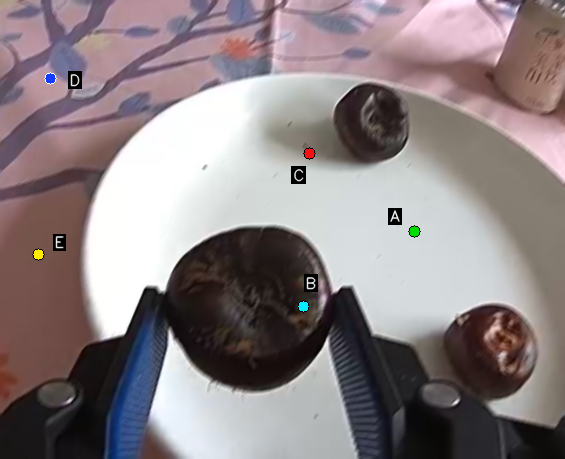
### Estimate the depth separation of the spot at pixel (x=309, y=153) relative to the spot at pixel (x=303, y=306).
16.0 centimetres, approximately.

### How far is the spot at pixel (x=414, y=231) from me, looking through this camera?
Estimated at 24.9 centimetres.

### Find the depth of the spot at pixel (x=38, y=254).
That's 20.5 centimetres.

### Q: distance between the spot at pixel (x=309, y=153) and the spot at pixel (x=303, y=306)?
Close to 17.1 centimetres.

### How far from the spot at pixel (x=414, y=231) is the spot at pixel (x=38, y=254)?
Close to 18.4 centimetres.

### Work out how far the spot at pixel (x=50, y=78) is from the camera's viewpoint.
29.1 centimetres from the camera.

